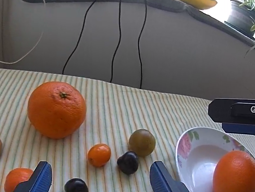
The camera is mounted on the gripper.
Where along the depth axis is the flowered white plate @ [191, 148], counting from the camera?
22.8 cm
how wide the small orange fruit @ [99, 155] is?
2.9 cm
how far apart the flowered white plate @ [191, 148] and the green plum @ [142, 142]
7.6 cm
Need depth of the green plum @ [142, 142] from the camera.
21.7 cm
